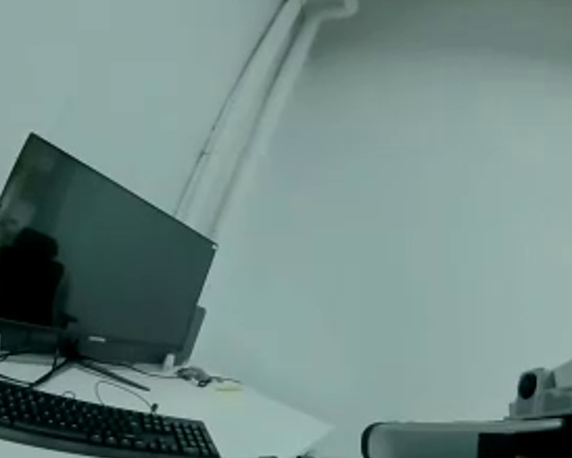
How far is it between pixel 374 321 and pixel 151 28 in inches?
50.32

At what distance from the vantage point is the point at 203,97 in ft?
4.010

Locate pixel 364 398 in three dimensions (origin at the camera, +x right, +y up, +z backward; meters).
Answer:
(0.291, -0.606, -1.016)

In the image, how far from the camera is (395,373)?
3.329 feet

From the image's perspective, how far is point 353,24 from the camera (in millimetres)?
1754

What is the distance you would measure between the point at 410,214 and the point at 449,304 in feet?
1.249

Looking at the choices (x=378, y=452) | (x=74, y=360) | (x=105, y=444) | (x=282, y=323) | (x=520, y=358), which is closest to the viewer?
(x=378, y=452)

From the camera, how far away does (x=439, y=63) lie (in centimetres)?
144.6

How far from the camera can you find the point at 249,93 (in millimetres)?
1354

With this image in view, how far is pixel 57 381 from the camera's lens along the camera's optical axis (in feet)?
1.819

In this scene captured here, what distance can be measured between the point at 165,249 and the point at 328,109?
108.0cm

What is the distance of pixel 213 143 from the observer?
1239 mm

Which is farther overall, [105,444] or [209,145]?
[209,145]

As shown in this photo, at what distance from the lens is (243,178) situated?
1.383m

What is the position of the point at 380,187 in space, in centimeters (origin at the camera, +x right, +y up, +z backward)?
(39.0, 18.0, -129.9)

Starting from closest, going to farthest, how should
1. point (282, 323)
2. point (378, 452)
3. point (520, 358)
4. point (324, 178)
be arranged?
point (378, 452), point (520, 358), point (282, 323), point (324, 178)

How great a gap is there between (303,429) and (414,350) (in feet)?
1.598

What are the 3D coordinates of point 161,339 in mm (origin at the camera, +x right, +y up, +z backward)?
(-368, -314, -845)

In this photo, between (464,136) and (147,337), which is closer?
(147,337)

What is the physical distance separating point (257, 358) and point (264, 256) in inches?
17.23

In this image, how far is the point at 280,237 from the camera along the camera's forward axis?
4.469 feet

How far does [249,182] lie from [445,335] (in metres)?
1.012

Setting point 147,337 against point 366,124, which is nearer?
point 147,337
